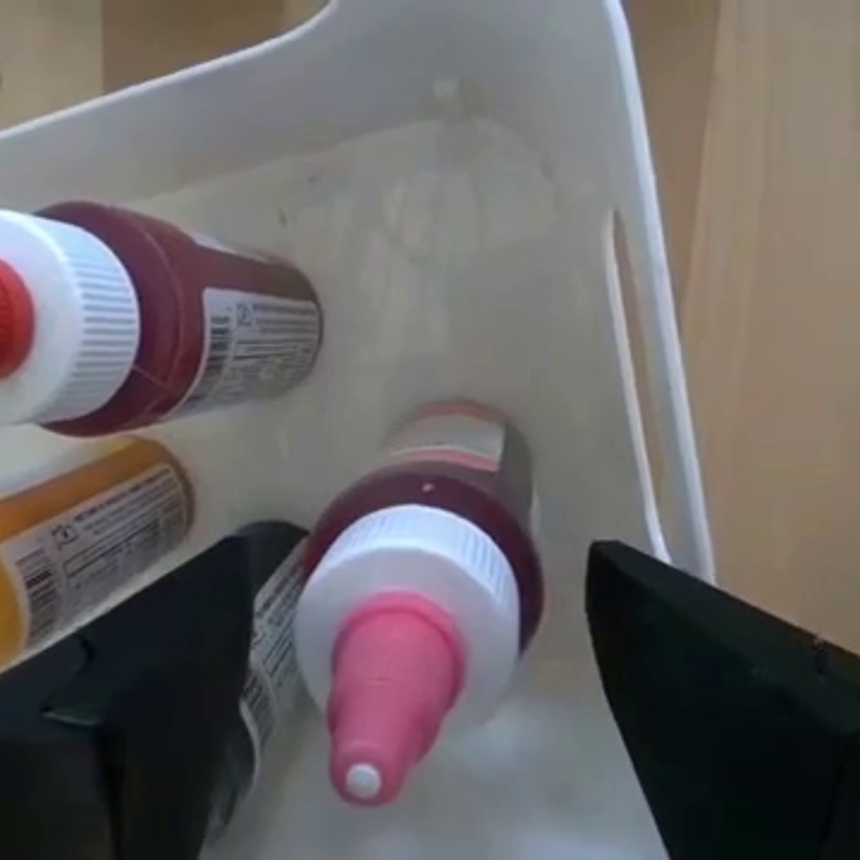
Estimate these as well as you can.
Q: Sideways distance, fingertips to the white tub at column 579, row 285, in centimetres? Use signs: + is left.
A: -4.2
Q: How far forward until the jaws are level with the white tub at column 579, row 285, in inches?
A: 3.0
